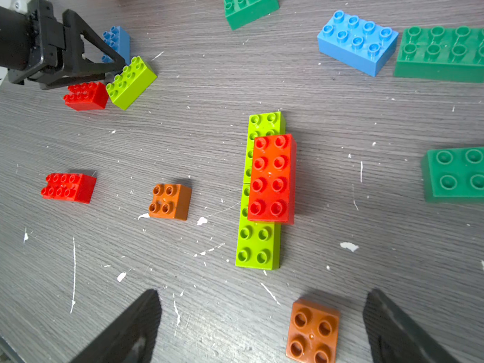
**Question:** If the arm picks up objects in order from the left of the image to the right, which does it grab first, the small brown brick at x=312, y=334 or the green brick at x=446, y=55?
**Answer:** the small brown brick

**Question:** Using pixel coordinates with the origin at the top-left corner, does the red brick at x=272, y=178 have a larger x value than the green brick at x=446, y=55?
**Answer:** no

